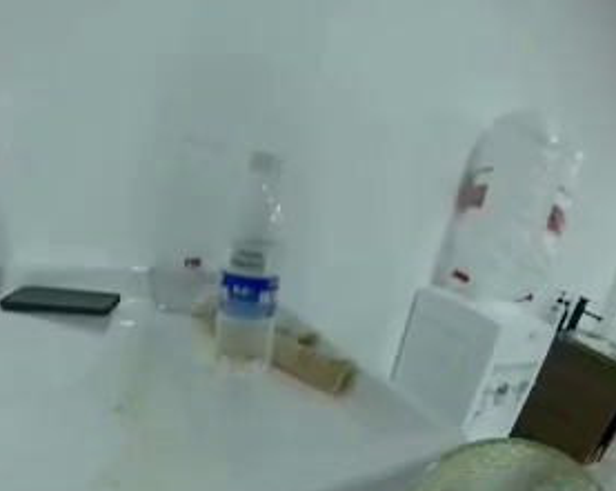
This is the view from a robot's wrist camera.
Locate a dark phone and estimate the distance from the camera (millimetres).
(63, 305), 410 mm

